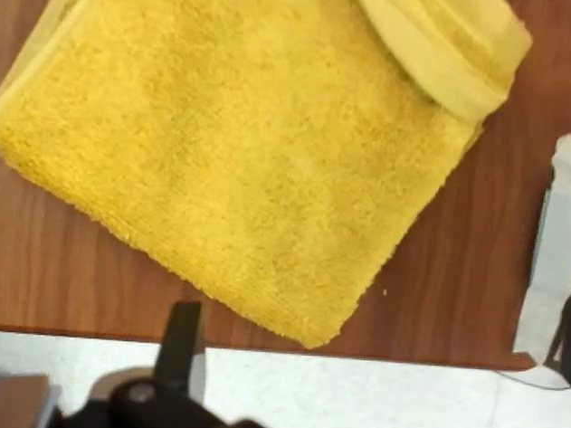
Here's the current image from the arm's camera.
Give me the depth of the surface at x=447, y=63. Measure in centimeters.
Approx. 28.4 cm.
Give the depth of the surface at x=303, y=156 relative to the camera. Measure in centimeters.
Approx. 29.2 cm.
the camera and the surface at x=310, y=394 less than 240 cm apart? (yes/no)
Yes.
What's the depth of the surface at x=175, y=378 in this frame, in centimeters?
Approx. 11.7 cm.
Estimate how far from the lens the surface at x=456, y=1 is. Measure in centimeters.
Approx. 29.8 cm.
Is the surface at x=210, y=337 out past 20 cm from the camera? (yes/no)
Yes.
